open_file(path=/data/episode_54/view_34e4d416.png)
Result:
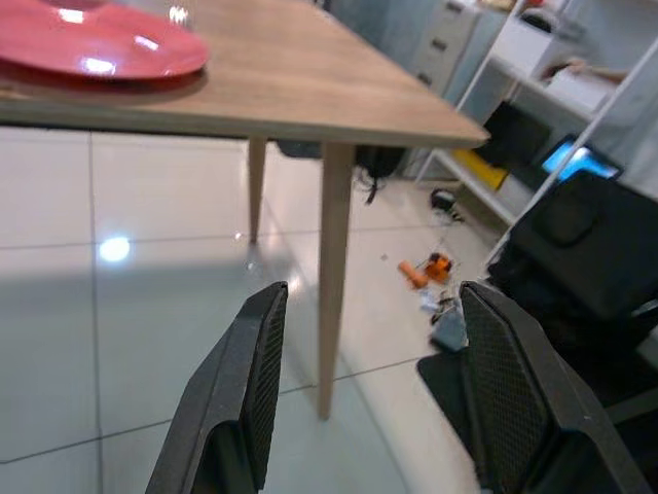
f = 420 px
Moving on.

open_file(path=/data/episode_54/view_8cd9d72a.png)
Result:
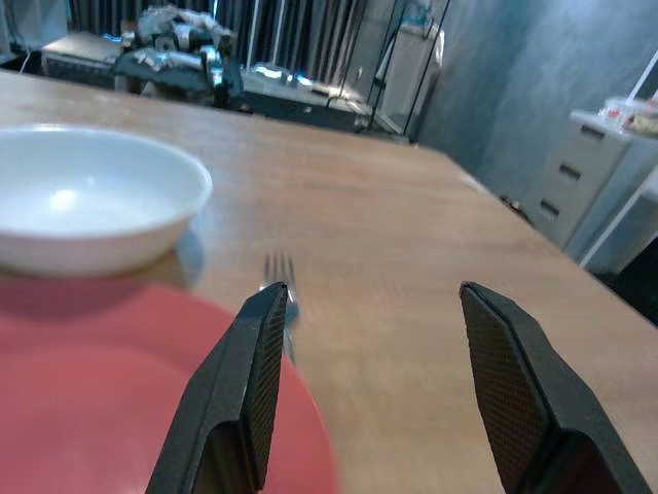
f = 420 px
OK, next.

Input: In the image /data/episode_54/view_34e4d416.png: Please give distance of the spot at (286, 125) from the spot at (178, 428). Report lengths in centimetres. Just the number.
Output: 32.7
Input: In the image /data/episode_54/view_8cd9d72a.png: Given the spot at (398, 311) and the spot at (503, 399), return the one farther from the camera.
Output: spot at (398, 311)
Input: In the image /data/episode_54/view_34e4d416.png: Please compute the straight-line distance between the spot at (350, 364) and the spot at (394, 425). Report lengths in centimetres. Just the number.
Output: 17.0
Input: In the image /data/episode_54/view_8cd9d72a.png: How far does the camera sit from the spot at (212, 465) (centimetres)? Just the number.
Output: 6.3
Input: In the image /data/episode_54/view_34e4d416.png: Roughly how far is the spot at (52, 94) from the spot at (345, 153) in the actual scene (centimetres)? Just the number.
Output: 33.3
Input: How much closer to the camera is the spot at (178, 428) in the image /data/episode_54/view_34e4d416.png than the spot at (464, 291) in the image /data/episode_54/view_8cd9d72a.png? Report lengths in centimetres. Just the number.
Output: 4.0
